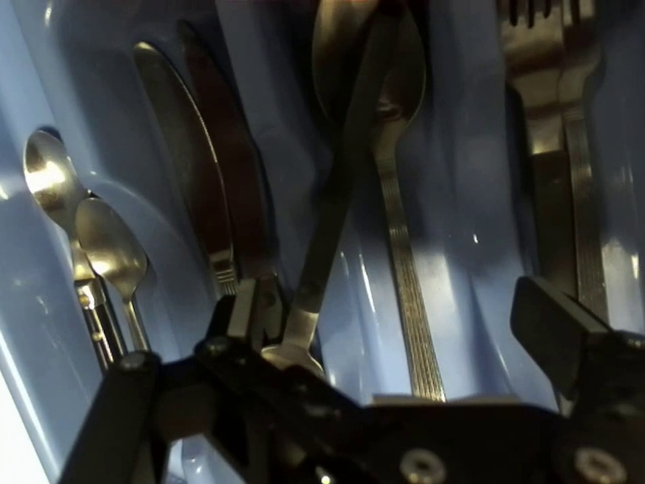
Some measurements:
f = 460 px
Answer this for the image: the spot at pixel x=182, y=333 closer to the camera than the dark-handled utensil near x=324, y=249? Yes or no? no
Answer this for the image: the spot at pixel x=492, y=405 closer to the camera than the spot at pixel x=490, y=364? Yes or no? yes
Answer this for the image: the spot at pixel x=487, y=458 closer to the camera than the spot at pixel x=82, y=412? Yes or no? yes
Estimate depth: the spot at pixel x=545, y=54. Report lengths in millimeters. 165
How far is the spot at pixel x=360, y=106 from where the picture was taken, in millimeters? 172
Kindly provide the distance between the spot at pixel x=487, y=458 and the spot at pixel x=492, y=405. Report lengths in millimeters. 14
